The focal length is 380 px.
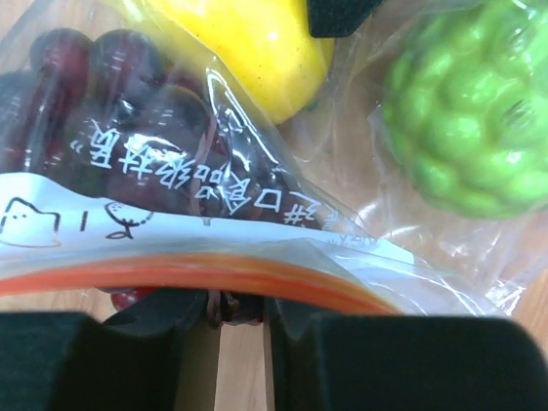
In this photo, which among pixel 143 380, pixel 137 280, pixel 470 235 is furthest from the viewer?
pixel 470 235

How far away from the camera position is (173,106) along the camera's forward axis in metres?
0.099

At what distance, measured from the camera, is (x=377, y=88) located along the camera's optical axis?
16.2cm

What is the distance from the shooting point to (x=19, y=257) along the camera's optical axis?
87mm

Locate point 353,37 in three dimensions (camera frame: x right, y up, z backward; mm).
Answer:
(33, 69, -156)

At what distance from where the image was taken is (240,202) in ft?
0.328

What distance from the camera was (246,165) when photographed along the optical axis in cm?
10.2

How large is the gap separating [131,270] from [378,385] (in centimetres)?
6.8

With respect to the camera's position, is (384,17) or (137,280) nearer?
(137,280)

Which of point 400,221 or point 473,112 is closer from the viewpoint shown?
point 473,112

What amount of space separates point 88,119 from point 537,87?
0.392 ft

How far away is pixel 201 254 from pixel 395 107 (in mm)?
82

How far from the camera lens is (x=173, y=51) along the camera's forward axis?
4.21 inches

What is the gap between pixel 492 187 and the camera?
0.121 meters

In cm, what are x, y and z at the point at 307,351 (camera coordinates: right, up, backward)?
(0.3, -1.4, -3.5)

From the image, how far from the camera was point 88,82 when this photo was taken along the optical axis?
9.8 centimetres

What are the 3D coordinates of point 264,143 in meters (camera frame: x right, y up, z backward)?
(-0.003, 0.017, -0.105)

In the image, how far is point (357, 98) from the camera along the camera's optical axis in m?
0.163

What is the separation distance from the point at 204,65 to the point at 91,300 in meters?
0.123

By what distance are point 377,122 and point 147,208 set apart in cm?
11.0

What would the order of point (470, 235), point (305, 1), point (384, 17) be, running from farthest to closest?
point (470, 235) → point (384, 17) → point (305, 1)

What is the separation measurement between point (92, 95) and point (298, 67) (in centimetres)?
6.0

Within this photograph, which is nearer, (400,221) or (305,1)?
(305,1)
